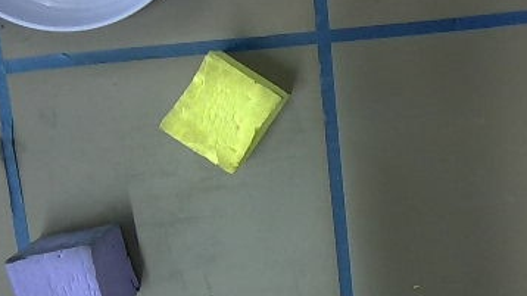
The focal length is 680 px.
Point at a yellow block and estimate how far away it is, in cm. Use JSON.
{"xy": [228, 106], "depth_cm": 44.5}
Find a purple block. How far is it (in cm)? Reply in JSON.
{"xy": [74, 280], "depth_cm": 45.9}
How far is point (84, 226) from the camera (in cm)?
51.5
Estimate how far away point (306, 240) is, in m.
0.517
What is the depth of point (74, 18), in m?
0.479
